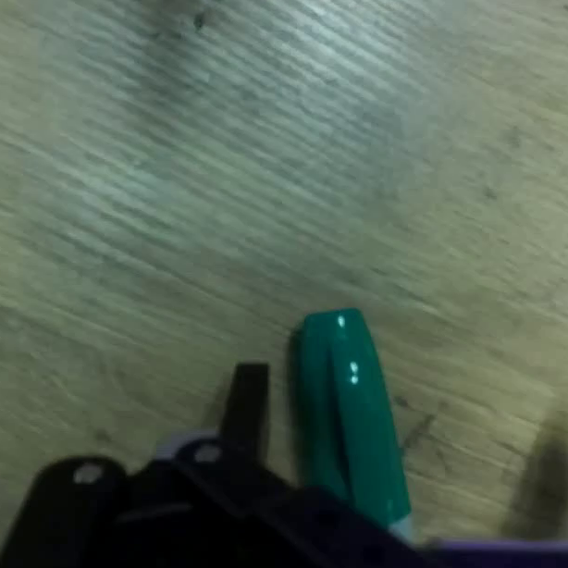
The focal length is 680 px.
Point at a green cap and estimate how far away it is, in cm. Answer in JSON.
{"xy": [351, 413], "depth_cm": 16.2}
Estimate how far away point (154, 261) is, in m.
0.17
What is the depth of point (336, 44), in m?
0.18
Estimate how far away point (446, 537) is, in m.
0.18
